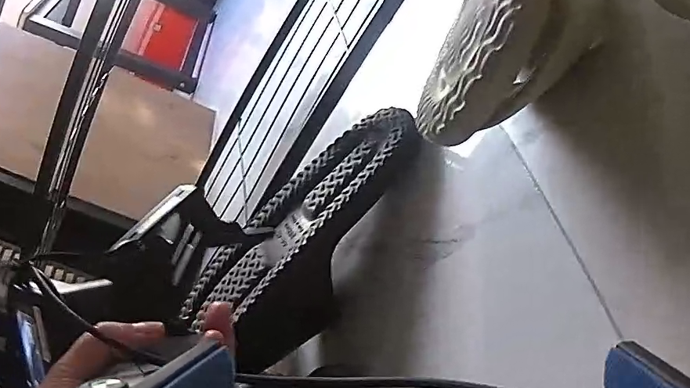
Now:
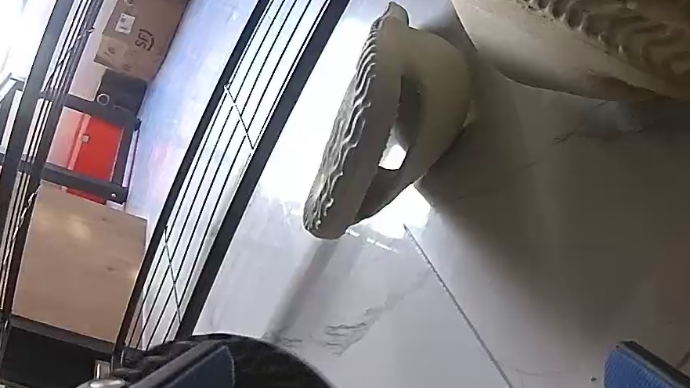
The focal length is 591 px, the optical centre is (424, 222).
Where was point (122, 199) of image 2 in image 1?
[191, 88]
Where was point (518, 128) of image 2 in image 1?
[650, 59]
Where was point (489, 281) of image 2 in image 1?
[603, 213]
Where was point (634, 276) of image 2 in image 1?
out of view
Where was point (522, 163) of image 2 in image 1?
[651, 96]
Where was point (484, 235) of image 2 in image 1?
[601, 165]
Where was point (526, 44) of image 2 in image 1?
out of view
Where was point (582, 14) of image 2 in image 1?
out of view
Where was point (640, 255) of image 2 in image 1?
out of view
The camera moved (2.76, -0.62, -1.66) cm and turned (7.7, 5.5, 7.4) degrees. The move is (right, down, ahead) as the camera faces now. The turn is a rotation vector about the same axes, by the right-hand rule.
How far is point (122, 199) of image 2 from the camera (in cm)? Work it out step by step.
Match in image 1: (191, 88)
Lens distortion: too large to triangulate
Depth by eye ≈ 191.6 cm
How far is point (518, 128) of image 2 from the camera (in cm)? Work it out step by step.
Match in image 1: (650, 59)
Lens distortion: too large to triangulate
Depth by eye ≈ 31.6 cm
